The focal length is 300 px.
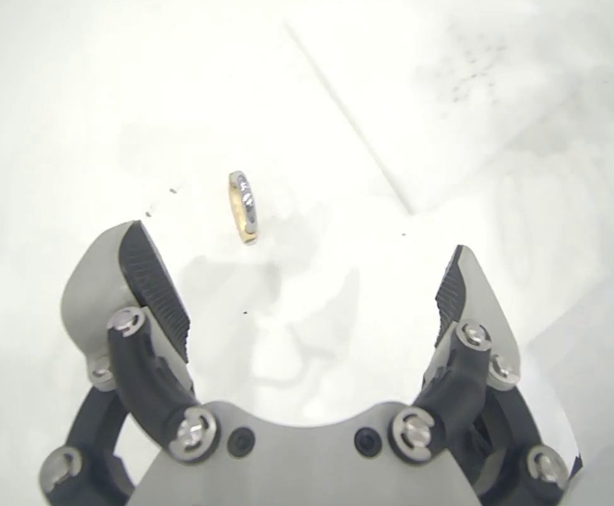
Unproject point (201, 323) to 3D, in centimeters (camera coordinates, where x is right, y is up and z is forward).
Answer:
(-7.6, -5.1, 22.0)

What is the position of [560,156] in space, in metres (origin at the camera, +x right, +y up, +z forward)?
(0.281, 0.107, 0.312)

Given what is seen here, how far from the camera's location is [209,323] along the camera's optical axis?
0.726ft

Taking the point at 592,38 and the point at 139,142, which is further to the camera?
the point at 592,38

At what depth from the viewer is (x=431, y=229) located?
10.56 inches

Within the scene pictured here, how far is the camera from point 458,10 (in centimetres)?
28.0

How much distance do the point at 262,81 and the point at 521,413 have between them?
25.3 centimetres

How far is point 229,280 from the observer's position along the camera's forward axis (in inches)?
8.86

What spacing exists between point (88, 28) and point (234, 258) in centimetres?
19.9

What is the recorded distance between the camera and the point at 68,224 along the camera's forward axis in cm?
19.8

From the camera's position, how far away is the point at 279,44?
235mm

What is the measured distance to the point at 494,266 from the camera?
0.940ft

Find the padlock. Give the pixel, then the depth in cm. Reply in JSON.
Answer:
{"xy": [243, 208], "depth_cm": 19.9}

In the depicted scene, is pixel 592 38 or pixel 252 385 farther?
pixel 592 38

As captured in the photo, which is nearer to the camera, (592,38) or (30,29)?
(30,29)

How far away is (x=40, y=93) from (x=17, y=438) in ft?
0.758

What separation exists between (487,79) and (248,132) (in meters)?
0.250

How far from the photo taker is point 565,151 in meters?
0.315
